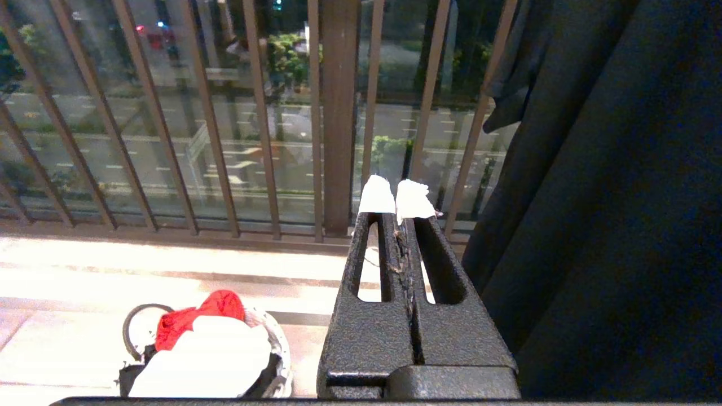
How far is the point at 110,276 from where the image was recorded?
114.6 cm

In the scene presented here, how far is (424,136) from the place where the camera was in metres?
0.889

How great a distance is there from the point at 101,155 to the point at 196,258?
0.380 meters

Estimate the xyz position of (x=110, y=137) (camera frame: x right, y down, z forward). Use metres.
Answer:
(-0.633, -0.165, 0.917)

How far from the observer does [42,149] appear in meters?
0.963

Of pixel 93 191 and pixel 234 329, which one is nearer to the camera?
pixel 234 329

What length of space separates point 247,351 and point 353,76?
631 mm

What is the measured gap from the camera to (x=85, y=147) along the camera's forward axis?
956 millimetres

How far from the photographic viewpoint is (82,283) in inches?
47.49

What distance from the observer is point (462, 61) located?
2.547ft

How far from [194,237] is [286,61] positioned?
0.630 m

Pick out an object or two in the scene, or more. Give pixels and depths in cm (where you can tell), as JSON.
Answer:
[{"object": "black garment", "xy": [610, 186]}, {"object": "red cloth", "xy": [193, 313], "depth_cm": 87.9}, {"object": "laundry basket", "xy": [279, 350], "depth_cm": 86.4}]

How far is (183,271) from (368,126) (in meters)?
0.703

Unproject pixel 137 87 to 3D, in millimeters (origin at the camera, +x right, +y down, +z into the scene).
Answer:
(-515, -266, 839)

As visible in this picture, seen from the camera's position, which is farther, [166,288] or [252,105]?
[166,288]

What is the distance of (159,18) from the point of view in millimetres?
738

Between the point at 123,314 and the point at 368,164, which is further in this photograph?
the point at 123,314

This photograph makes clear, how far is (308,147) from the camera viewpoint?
3.111 feet
